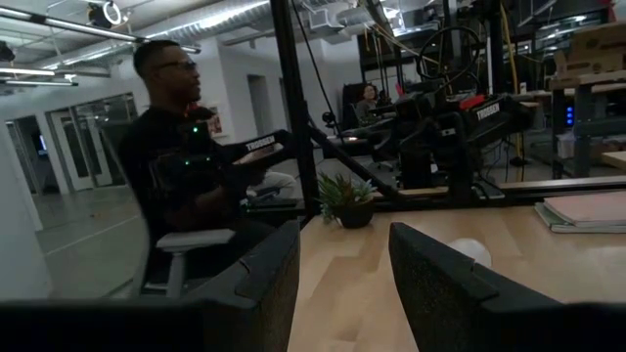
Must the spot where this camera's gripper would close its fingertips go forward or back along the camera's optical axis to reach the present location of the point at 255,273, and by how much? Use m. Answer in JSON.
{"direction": "back", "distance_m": 0.040}

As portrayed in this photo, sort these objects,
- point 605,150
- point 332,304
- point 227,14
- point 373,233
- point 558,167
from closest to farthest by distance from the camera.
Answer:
point 332,304
point 373,233
point 605,150
point 558,167
point 227,14

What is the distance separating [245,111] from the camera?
5105mm

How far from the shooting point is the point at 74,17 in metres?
3.79

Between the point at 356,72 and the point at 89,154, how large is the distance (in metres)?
4.50

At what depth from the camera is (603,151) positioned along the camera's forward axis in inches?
79.69

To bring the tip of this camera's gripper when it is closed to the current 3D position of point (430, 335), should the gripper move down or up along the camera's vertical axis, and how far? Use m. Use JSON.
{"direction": "down", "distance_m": 0.020}

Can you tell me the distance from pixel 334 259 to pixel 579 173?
2291mm

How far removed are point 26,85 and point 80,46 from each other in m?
1.16

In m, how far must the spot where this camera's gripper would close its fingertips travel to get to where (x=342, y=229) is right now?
0.60

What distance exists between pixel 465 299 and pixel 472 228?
607 millimetres

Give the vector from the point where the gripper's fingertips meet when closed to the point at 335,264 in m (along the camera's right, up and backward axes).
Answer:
(0.024, -0.131, -0.442)

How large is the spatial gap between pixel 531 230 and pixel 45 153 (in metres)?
6.58

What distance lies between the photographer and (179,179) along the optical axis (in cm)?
82.0

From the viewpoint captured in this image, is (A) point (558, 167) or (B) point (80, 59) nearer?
(A) point (558, 167)

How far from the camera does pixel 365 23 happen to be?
4.80 metres

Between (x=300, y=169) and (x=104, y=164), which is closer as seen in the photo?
(x=300, y=169)

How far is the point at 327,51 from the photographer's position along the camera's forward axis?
485.9 centimetres

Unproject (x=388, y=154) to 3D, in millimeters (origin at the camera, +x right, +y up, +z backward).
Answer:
(142, 44, -618)

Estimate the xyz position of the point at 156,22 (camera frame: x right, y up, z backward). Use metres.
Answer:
(-2.057, 2.026, -4.116)

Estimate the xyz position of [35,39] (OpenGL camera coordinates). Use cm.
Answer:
(-381.5, 188.7, -432.1)

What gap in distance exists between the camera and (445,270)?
7.1 centimetres

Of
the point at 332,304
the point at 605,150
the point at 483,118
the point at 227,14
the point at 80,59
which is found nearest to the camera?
the point at 332,304

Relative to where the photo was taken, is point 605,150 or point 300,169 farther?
point 605,150

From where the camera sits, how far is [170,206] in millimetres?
837

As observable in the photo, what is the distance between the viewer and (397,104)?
2.077 ft

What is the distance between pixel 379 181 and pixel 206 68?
183.26 inches
